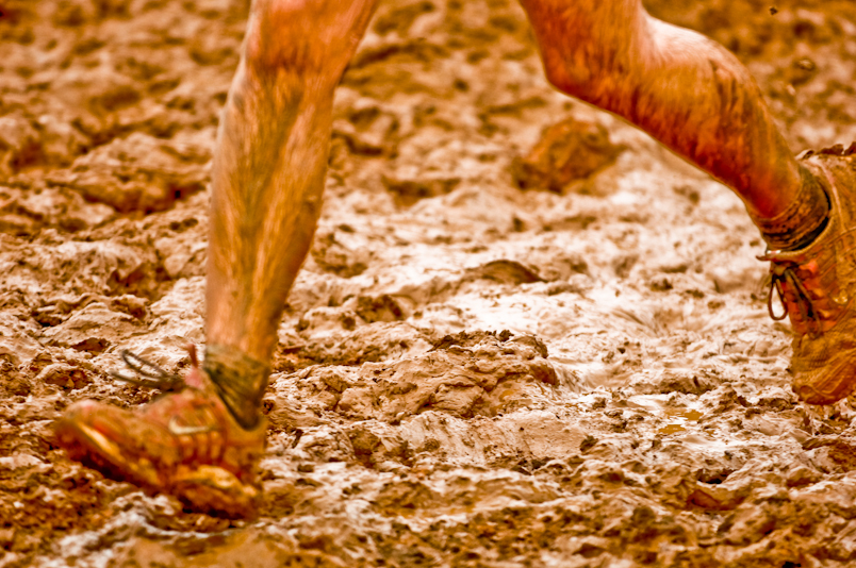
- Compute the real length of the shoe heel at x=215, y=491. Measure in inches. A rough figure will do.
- About 4 in
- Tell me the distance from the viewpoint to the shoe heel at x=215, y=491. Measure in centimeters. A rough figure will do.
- About 164 cm
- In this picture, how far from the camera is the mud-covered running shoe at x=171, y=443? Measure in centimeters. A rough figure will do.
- About 161 cm
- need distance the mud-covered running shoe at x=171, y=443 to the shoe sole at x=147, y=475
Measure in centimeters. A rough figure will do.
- About 5 cm
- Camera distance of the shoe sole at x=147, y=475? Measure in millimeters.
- About 1612 mm
